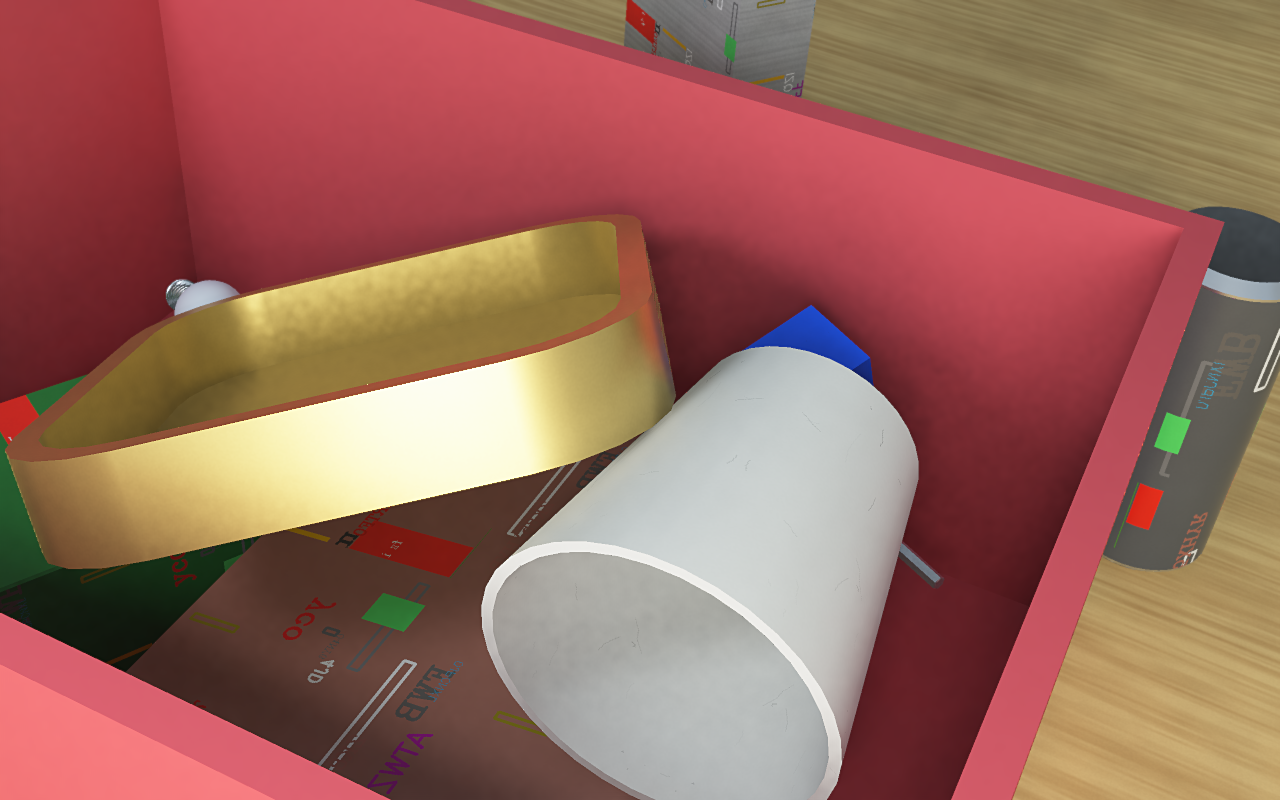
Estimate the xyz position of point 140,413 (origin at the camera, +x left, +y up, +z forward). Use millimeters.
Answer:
(149, -4, 465)

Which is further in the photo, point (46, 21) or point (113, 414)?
point (46, 21)

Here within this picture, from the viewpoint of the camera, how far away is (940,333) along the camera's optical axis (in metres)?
0.517

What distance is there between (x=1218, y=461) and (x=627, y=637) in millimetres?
258

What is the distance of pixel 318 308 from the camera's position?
523 millimetres

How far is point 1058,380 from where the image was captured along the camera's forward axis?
50.7cm

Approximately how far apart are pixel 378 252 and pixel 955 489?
0.241 m

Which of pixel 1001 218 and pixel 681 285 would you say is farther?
pixel 681 285

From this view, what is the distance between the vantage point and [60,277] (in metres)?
0.594

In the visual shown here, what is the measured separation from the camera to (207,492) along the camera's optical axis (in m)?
0.362

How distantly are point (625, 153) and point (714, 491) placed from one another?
219mm

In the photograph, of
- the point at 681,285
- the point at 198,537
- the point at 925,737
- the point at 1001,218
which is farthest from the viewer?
the point at 681,285

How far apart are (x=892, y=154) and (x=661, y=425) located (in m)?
0.157

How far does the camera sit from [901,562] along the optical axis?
1.902 feet

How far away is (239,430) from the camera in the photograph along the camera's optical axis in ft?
1.175

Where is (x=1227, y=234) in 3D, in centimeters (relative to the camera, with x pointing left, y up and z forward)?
(-19.7, 5.6, 52.4)

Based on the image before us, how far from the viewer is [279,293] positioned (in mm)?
521

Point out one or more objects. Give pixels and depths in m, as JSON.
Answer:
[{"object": "cup", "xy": [746, 525], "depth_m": 0.336}]
